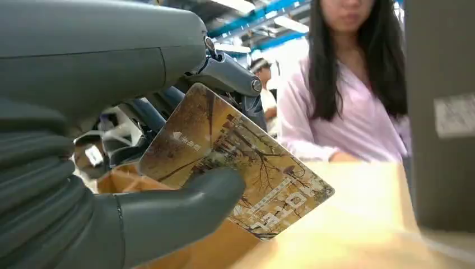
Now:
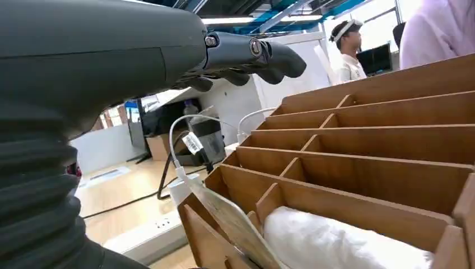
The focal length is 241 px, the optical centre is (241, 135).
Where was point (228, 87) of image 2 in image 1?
hidden
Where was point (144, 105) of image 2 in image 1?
hidden
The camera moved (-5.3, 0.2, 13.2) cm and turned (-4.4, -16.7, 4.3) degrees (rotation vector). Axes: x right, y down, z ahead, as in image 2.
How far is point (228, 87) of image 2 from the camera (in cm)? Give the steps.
In image 1: hidden, so can't triangulate
Depth by eye ≈ 83.2 cm
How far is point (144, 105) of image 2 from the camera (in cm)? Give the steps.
In image 1: hidden, so can't triangulate
Depth by eye ≈ 114.8 cm
